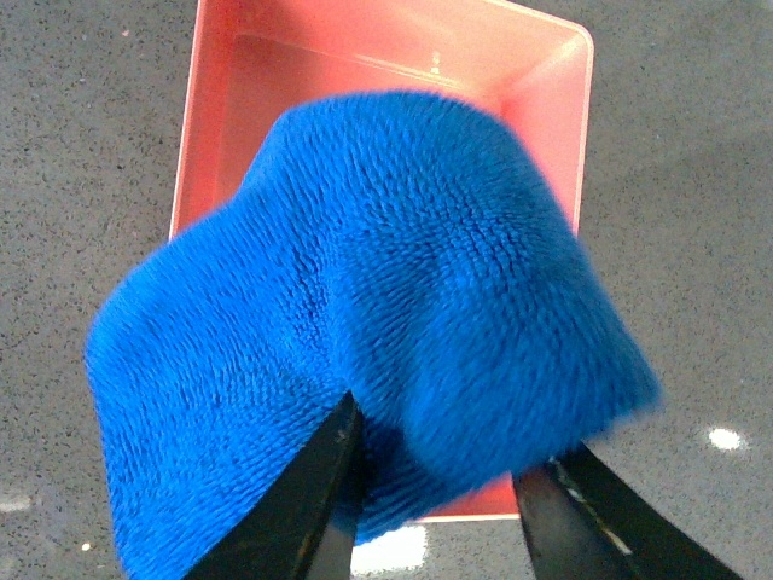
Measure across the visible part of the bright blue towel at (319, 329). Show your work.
Real size ≈ 12.5 cm
Edge pixels: (100, 427), (566, 220)
Size in the image = sqrt((566 - 100)^2 + (427 - 220)^2) = 510 px
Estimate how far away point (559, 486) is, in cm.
7.0
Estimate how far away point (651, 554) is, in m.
0.059
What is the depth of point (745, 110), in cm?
51.2
